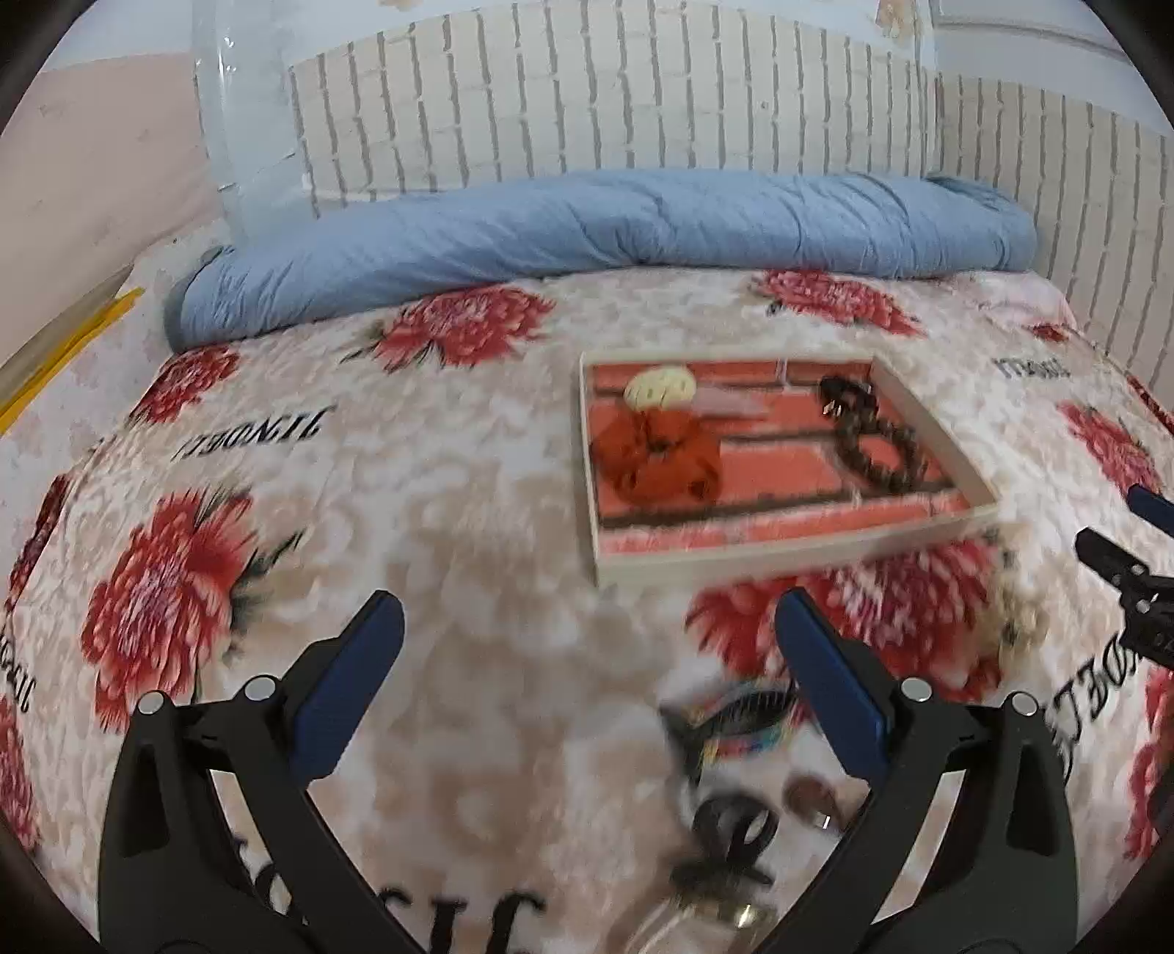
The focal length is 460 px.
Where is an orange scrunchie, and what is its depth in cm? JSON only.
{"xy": [654, 455], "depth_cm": 31.7}
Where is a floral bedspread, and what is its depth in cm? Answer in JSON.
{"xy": [287, 475], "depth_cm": 36.6}
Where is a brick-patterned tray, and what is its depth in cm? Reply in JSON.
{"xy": [789, 511], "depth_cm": 30.6}
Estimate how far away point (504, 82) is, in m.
0.761
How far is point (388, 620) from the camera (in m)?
0.099
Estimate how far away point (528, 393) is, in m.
0.437
